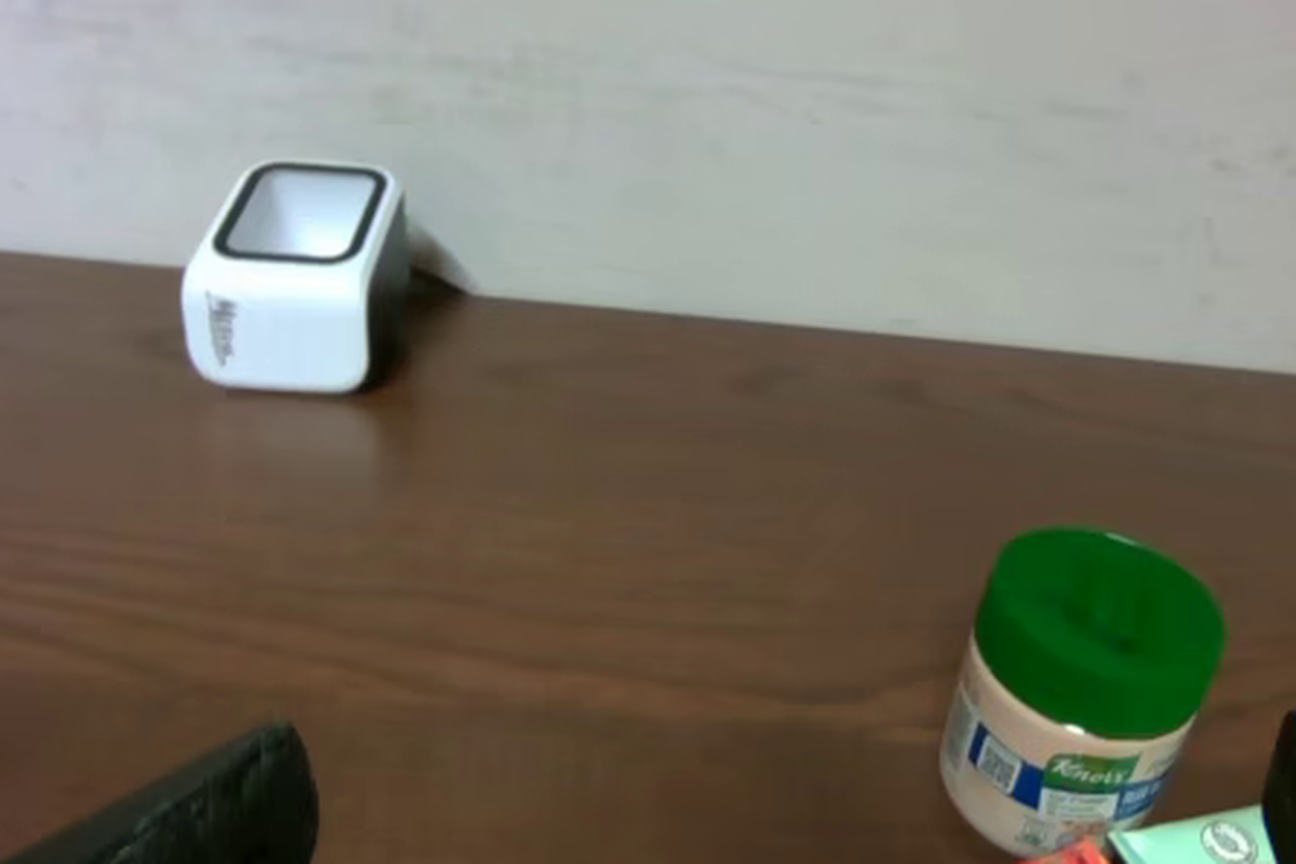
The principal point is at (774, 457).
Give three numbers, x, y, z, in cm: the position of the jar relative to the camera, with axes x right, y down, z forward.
(8.9, 4.8, 25.4)
